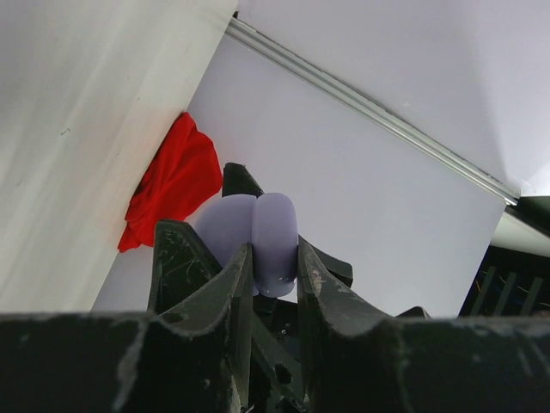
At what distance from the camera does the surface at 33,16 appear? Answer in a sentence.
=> I'd estimate 4.5 in.
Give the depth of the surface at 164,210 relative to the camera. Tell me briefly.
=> Maybe 24.7 in.
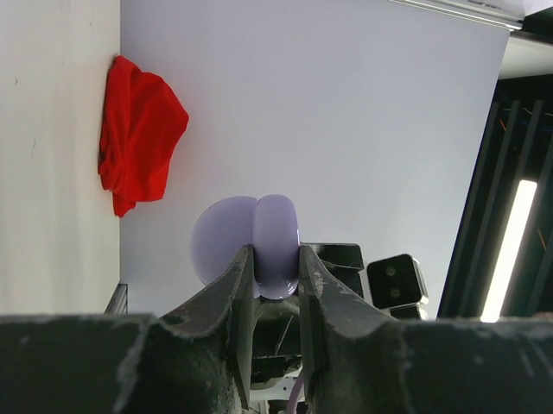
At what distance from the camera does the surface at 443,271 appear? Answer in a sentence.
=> I'd estimate 40.6 in.
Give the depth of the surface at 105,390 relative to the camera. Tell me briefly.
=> Maybe 1.2 in.
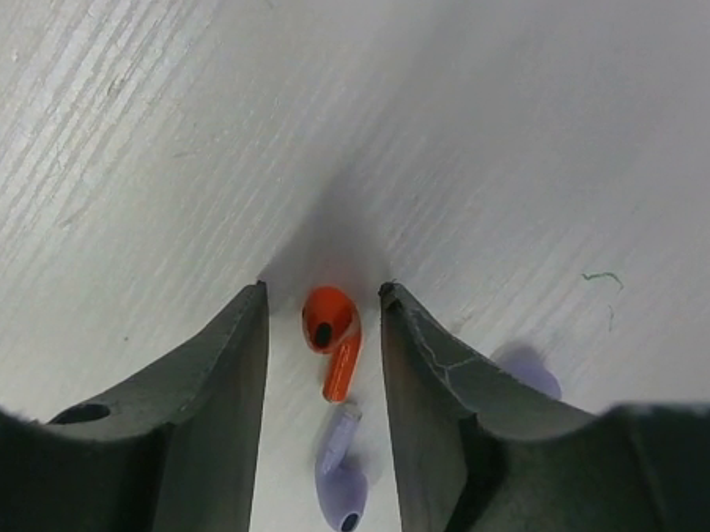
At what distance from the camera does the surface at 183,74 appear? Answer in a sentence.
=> I'd estimate 5.2 in.
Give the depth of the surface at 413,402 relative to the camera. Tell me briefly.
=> Maybe 3.4 in.
